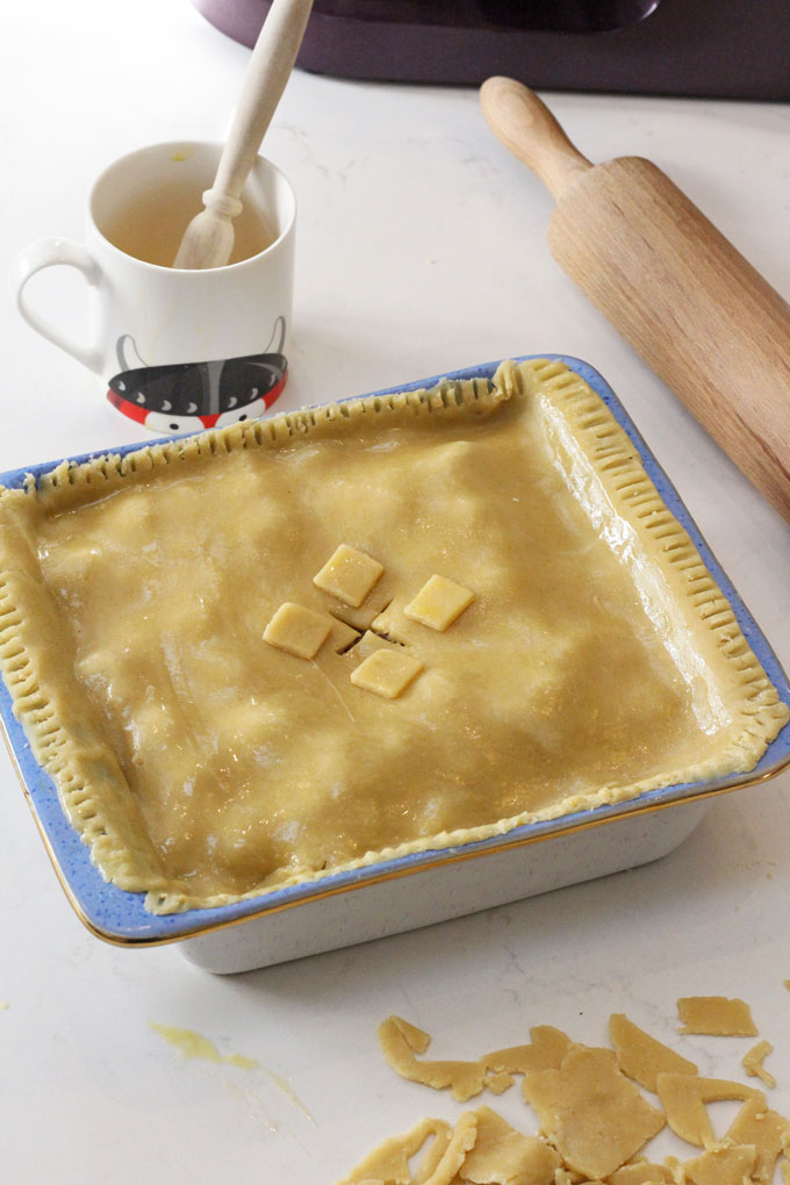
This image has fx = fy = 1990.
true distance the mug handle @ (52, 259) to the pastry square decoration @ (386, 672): 8.6 inches
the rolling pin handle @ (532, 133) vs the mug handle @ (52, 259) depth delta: 5.9 inches
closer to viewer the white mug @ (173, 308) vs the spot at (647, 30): the white mug @ (173, 308)
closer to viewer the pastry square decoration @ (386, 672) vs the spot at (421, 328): the pastry square decoration @ (386, 672)
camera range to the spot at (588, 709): 26.6 inches
